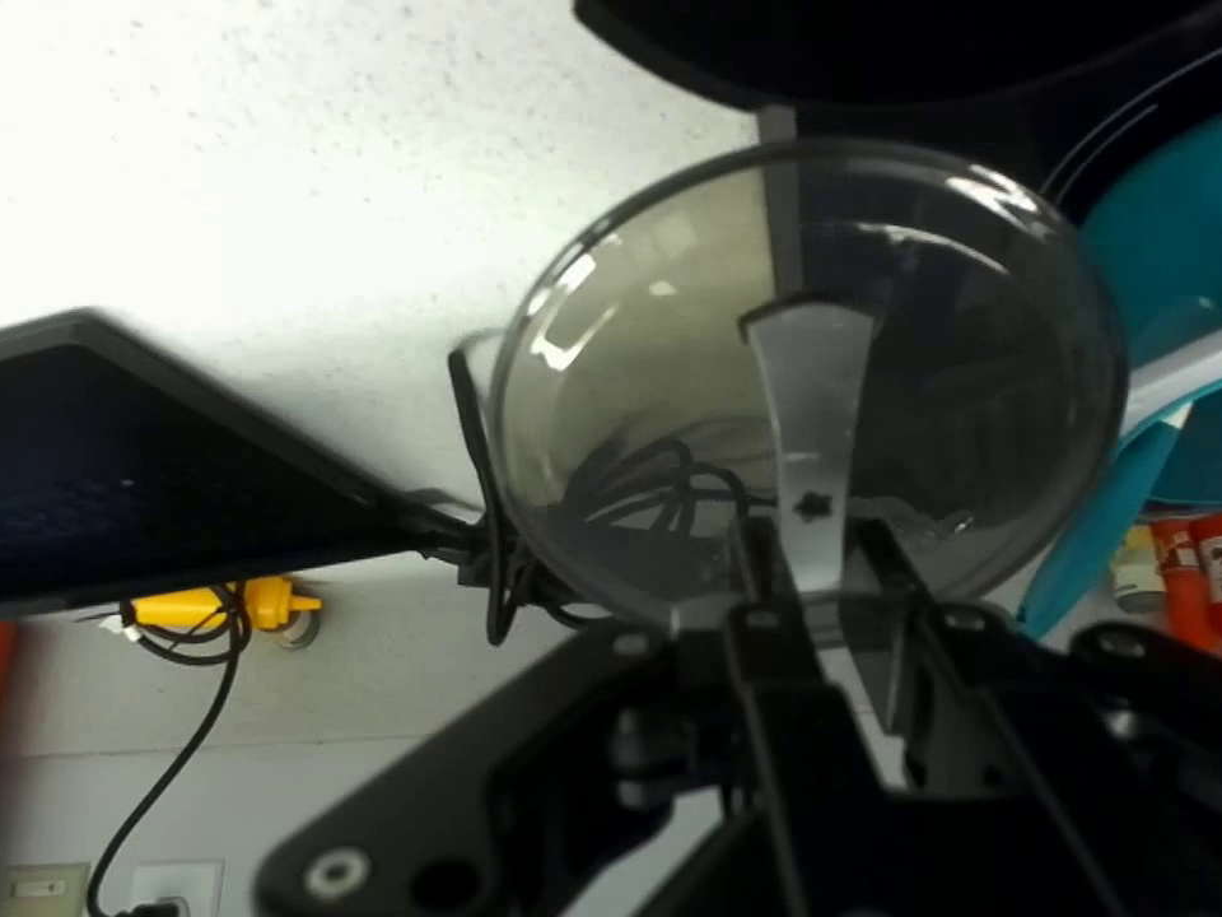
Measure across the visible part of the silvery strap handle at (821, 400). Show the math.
True size: about 4.2 cm
Edge pixels: (805, 302), (846, 540)
Size in pixels = sqrt((846 - 805)^2 + (540 - 302)^2) = 242 px
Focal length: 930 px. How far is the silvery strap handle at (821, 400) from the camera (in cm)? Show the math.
Distance from the camera = focal length * true size / size in pixels = 930 * 4.2 / 242 = 16.1 cm
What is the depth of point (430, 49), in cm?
23.7
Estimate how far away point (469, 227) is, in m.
0.305
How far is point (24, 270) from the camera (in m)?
0.323
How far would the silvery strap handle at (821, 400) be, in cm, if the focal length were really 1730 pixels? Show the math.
Distance from the camera = focal length * true size / size in pixels = 1730 * 4.2 / 242 = 30.0 cm
